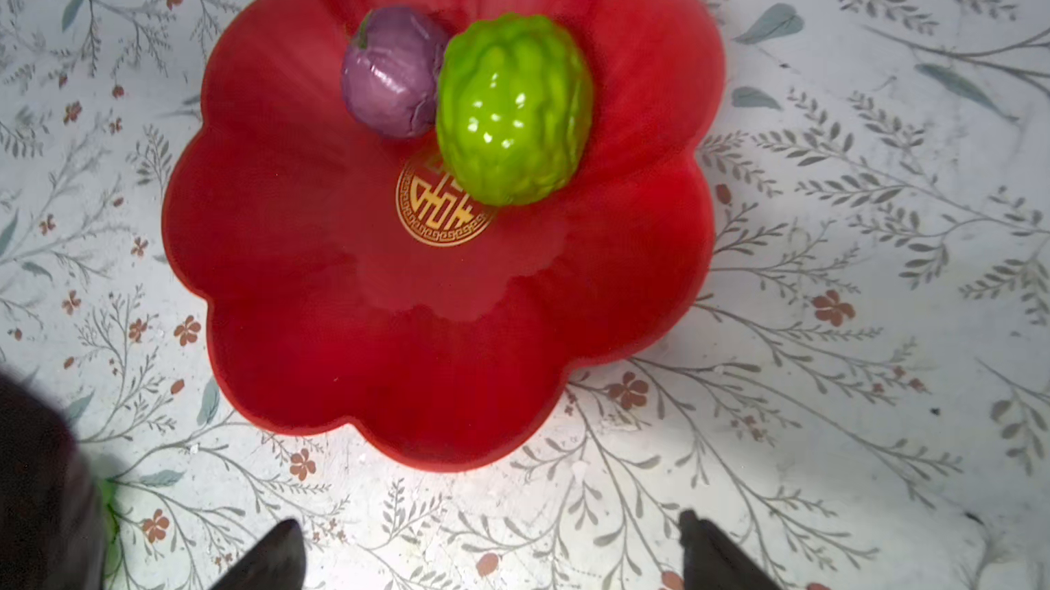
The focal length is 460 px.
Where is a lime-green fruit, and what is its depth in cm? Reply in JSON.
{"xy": [513, 79], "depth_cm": 17.1}
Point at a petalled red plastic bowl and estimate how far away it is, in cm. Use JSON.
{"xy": [407, 311], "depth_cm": 23.5}
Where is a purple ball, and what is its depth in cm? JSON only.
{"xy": [394, 54], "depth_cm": 21.0}
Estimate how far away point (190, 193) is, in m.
0.227
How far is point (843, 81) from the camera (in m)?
0.215
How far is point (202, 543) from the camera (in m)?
0.233
